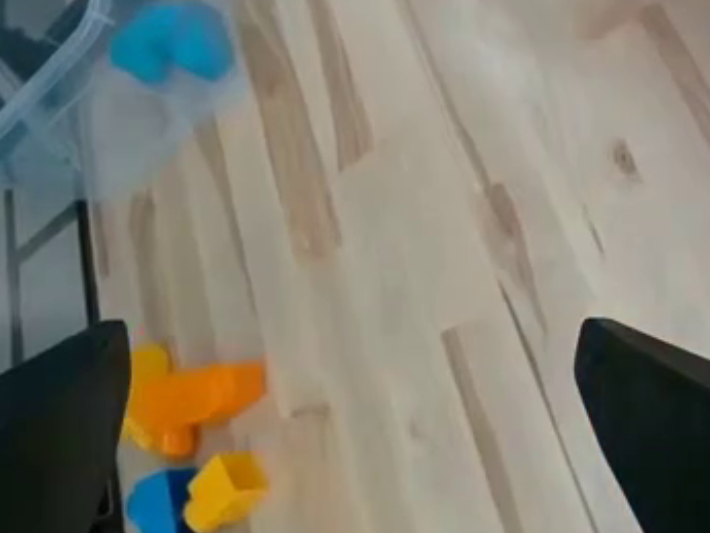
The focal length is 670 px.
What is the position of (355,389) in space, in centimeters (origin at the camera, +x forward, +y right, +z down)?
(41.9, -0.1, 7.6)

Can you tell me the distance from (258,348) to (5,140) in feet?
0.80

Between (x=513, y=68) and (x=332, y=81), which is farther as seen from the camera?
(x=332, y=81)

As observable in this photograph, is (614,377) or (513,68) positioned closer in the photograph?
(614,377)

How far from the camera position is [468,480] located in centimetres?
36.7

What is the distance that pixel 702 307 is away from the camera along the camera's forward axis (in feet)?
1.03

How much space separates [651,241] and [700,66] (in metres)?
0.09

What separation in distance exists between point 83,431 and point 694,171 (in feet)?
1.03

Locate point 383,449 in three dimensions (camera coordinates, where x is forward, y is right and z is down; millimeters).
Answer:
(401, 16, 107)

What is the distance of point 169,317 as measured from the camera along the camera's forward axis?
536 mm

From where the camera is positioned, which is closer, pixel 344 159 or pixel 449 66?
pixel 449 66

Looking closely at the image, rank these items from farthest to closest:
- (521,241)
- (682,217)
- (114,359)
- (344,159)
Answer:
1. (344,159)
2. (521,241)
3. (682,217)
4. (114,359)

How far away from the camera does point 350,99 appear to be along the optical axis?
18.02 inches

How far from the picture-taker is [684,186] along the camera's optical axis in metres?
0.33

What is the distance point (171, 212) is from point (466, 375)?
0.30 meters

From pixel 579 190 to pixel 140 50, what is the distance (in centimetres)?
33.8

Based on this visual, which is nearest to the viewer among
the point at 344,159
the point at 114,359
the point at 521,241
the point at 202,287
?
the point at 114,359

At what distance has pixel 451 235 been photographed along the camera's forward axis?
39.5 centimetres

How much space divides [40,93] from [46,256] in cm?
218.1

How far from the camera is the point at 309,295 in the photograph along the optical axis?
45.3 cm

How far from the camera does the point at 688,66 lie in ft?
1.09

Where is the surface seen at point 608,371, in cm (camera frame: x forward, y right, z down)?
(10.2, 3.7, 1.5)

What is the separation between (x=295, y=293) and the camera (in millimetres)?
460
